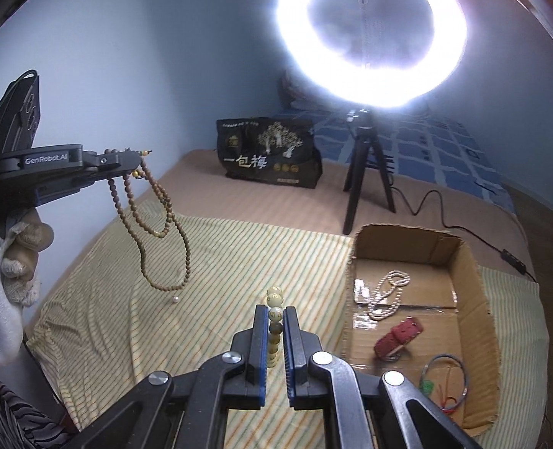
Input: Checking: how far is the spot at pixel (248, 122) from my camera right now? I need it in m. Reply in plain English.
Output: It's about 0.476 metres away.
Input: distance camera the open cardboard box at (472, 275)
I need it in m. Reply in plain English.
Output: Close to 0.224 metres.
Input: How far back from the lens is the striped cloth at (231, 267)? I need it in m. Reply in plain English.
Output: About 0.356 metres.
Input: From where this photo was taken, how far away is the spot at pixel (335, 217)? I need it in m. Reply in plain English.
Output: The spot at pixel (335, 217) sits about 0.425 metres away.
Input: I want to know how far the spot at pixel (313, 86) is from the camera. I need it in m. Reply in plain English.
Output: The depth is 0.996 metres.
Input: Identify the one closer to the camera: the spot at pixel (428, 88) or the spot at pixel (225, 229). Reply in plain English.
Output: Closer: the spot at pixel (428, 88)
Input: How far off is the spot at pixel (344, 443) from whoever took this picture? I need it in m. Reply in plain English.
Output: About 0.033 metres from the camera.
